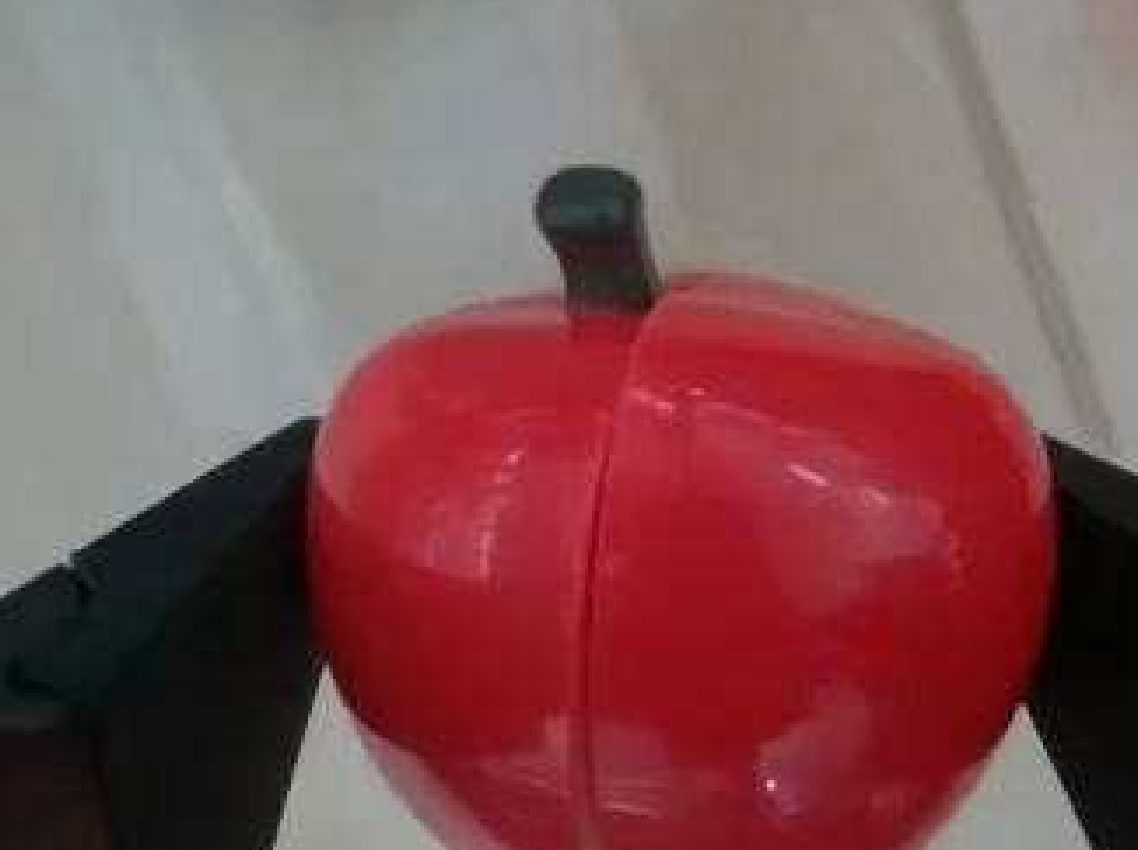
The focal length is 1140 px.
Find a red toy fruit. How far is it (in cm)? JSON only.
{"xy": [684, 512], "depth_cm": 7.2}
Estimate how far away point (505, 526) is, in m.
0.073
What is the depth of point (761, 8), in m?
0.185
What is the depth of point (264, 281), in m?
0.192
